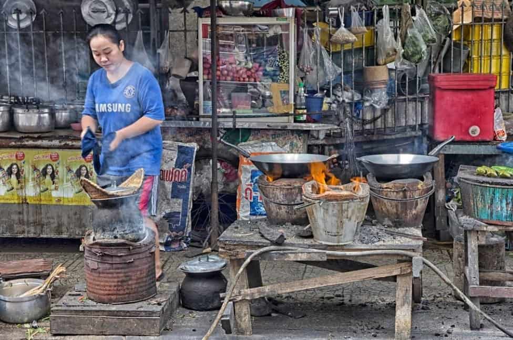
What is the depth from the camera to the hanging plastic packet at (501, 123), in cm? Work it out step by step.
Edges: (495, 107), (502, 141)
Physical span parallel to the image plane ≈ 38.4 cm
Span in pixels = √((502 - 495)² + (141 - 107)²) = 35 px
Focal length ≈ 740 px
Depth = focal length × physical span / span in pixels = 740 × 38.4 / 35 = 811.9 cm
